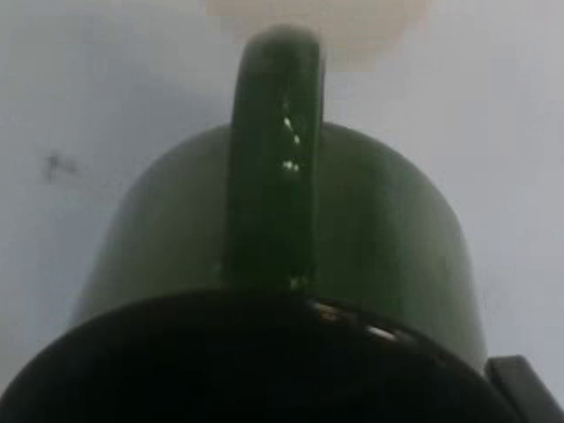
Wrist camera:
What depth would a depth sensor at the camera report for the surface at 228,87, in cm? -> 30.9 centimetres
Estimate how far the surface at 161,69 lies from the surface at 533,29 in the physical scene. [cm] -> 10.5 centimetres
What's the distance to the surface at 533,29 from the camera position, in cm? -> 29.4 centimetres
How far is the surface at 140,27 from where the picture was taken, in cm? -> 30.8 centimetres
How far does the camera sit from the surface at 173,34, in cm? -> 30.7 centimetres
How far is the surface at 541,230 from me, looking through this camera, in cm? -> 30.8 centimetres
